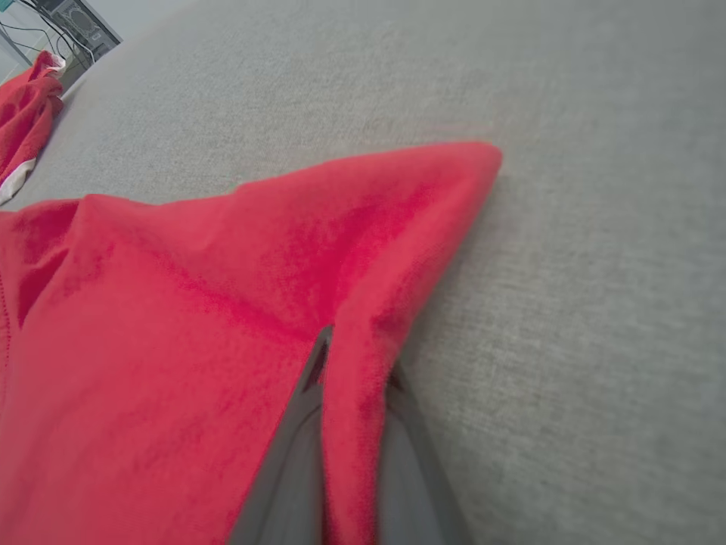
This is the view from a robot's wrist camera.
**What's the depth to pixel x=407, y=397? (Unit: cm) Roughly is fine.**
That's 7 cm.

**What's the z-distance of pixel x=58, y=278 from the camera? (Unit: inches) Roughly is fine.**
5 in.

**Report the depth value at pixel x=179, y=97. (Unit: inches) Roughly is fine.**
Pixel x=179, y=97 sits about 9 in away.

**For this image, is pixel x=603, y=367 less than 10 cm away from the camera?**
yes

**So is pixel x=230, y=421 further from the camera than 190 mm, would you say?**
no

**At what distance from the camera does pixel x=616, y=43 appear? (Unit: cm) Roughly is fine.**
That's 10 cm.

